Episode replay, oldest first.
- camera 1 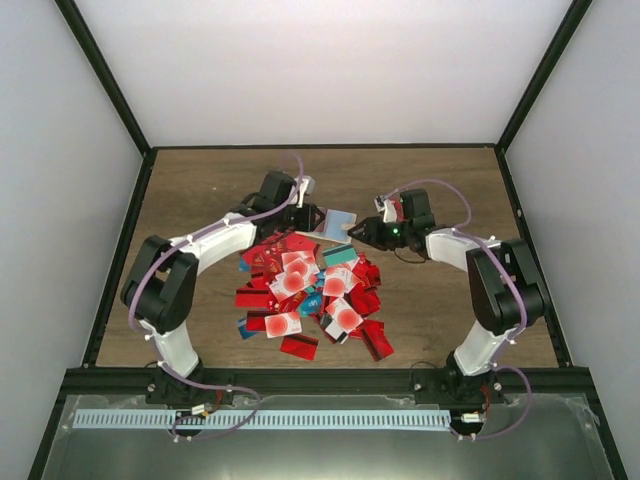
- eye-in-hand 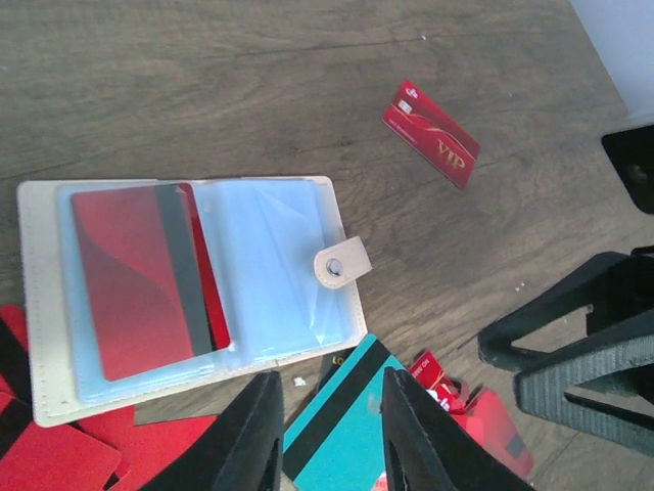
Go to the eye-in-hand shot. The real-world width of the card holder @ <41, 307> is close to 0.132 metres.
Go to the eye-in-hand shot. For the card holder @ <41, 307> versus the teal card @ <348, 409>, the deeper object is the teal card.
